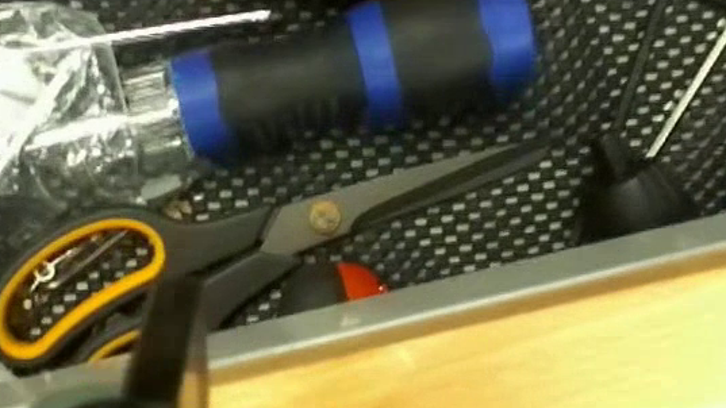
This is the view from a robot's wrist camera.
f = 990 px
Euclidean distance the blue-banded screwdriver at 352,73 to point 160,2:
72 mm.
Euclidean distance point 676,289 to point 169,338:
149 mm.
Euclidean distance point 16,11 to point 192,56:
59 mm.
